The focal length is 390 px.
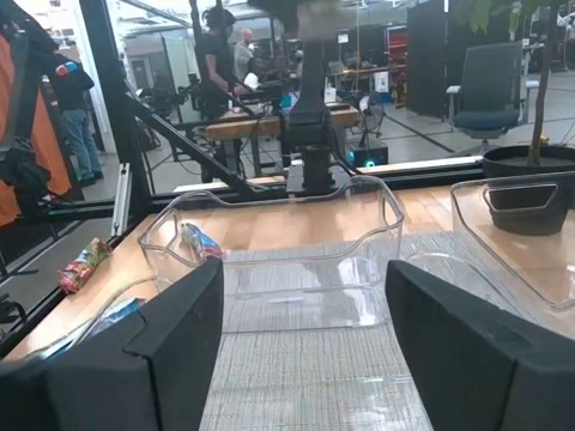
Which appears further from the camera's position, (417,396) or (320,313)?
(320,313)

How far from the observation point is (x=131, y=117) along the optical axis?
732mm

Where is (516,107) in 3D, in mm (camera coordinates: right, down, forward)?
(1550, -733, 2623)

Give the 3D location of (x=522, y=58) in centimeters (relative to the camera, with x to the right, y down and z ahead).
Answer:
(157.1, -105.3, 258.9)

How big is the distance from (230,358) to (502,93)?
115.32 inches

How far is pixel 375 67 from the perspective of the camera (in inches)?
156.11

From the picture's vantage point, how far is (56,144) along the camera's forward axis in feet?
11.065

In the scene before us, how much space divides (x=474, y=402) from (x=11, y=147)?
0.917 meters

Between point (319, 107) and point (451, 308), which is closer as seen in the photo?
point (451, 308)

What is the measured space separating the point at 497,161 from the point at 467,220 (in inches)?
3.85

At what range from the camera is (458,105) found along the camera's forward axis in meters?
2.860

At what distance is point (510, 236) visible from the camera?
532 millimetres

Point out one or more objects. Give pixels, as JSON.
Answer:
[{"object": "clear trays", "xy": [278, 240]}]

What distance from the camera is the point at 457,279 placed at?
44.2 centimetres

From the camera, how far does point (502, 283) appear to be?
1.408 feet

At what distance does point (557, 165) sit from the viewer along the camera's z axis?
0.511 m

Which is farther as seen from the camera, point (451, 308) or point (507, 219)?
point (507, 219)

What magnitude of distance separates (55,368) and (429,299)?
0.072 m
